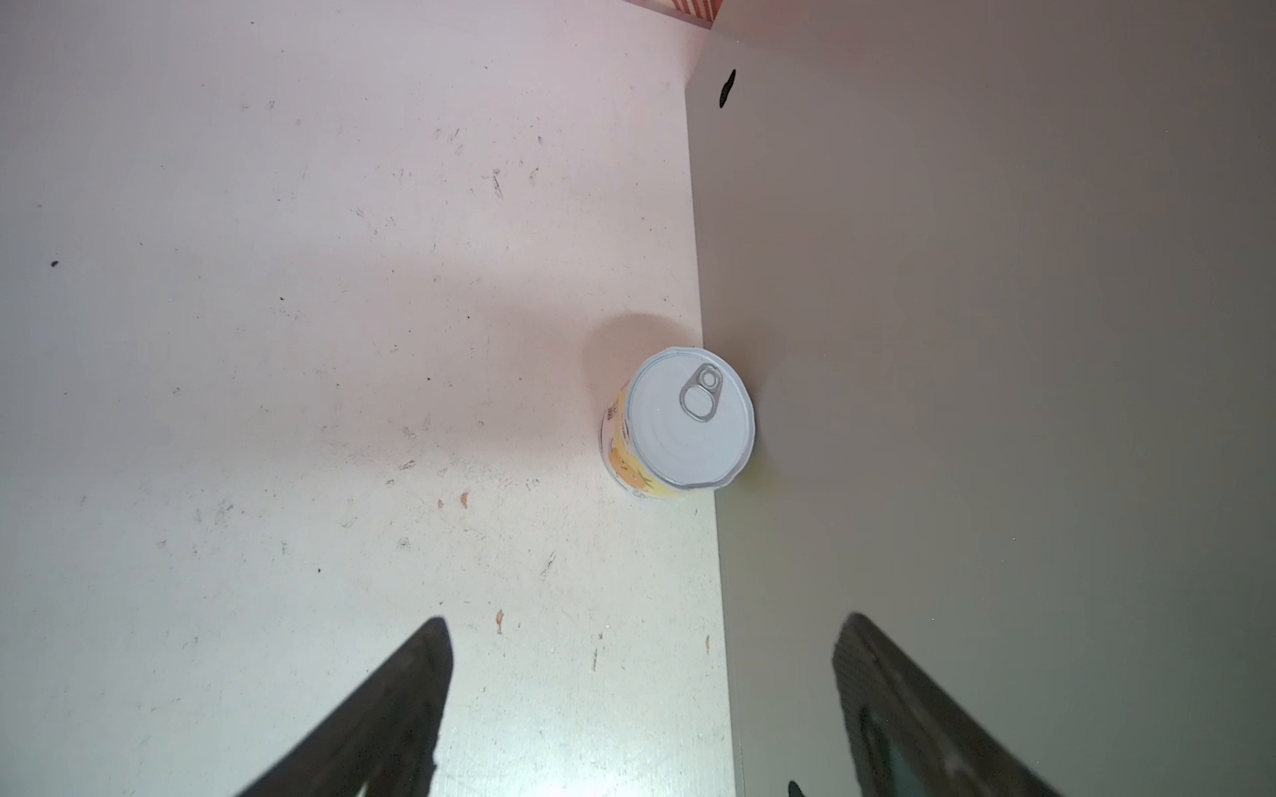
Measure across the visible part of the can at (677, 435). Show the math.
Real size ≈ 7.4 cm
Edges: (677, 347), (677, 495)
Apparent size = 495 − 347 = 148 px
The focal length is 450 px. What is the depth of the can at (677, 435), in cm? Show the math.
Distance = focal length × real size ÷ apparent size = 450 × 7.4 ÷ 148 = 22.5 cm
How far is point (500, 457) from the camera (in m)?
0.262
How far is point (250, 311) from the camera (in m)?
0.244
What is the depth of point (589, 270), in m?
0.314
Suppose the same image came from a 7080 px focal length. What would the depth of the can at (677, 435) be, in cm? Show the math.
Distance = focal length × real size ÷ apparent size = 7080 × 7.4 ÷ 148 = 354.0 cm
